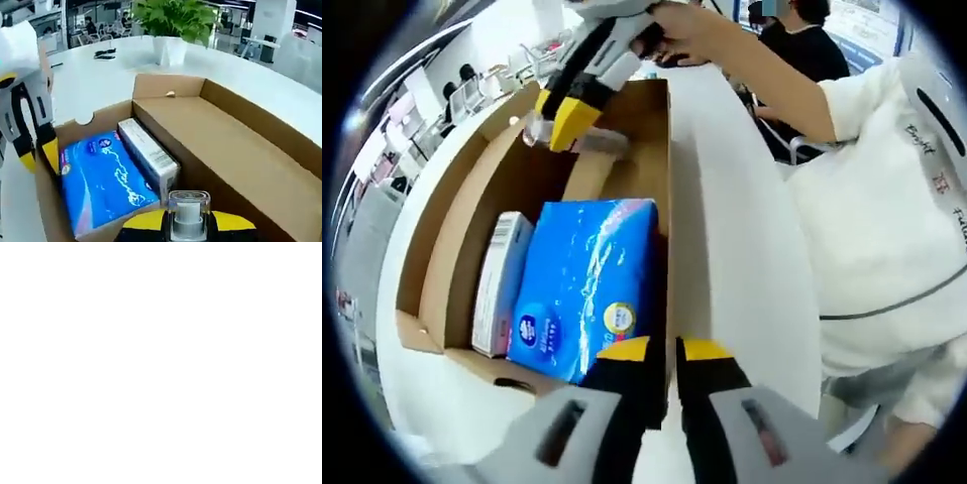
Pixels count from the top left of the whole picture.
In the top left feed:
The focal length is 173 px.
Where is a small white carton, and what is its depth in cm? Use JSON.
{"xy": [150, 155], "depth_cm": 19.7}
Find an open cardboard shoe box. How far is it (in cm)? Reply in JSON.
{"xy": [260, 152], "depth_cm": 21.1}
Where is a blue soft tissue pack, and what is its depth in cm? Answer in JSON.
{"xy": [102, 179], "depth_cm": 17.3}
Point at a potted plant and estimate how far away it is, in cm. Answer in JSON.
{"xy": [170, 20], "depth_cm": 53.6}
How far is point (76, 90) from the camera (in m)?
0.476
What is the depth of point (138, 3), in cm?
55.8
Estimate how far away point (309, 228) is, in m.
0.111
